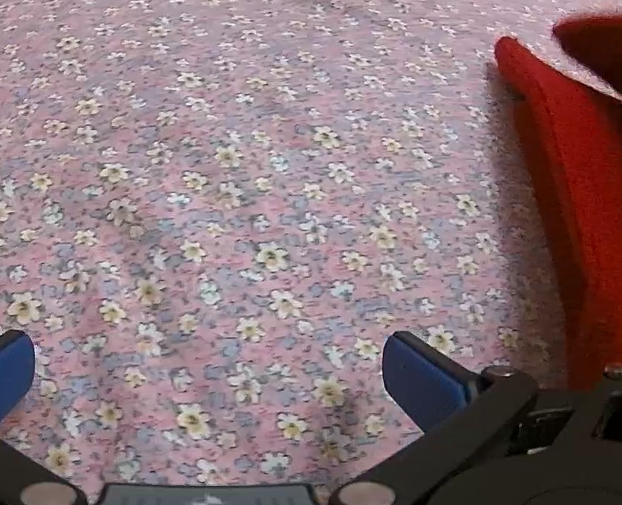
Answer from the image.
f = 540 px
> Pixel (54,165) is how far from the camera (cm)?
The camera is 20.1 centimeters from pixel (54,165).
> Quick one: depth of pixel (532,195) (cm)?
Pixel (532,195) sits about 25.4 centimeters away.
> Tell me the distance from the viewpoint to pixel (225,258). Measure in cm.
Depth: 19.7 centimeters.
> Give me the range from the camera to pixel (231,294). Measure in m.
Around 0.189 meters.
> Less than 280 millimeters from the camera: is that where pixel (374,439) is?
yes
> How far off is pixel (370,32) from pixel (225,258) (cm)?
Somewhere around 18.3 centimeters.
